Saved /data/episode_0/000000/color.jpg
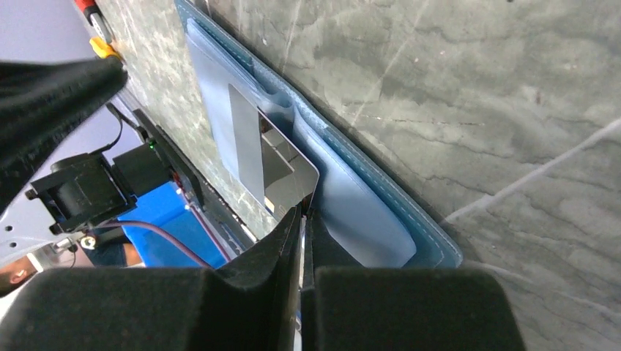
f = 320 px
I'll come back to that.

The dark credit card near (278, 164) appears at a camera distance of 14.3 cm.
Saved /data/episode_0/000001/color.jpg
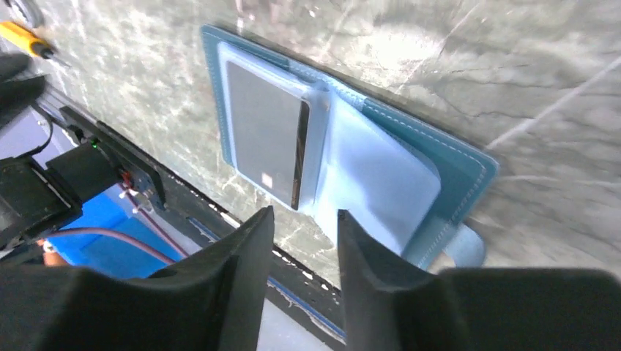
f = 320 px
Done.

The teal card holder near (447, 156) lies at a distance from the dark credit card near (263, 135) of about 10.0 cm.
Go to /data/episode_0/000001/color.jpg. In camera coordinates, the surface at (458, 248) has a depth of 15.6 cm.
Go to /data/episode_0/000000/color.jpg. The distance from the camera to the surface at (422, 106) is 7.8 cm.
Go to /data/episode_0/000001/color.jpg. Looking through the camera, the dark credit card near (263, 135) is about 18.0 cm away.
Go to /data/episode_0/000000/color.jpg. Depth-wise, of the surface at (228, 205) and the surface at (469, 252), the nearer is the surface at (469, 252).
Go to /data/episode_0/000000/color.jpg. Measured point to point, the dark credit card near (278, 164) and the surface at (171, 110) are 21.8 cm apart.
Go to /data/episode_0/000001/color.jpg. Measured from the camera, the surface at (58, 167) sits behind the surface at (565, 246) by 23.2 cm.
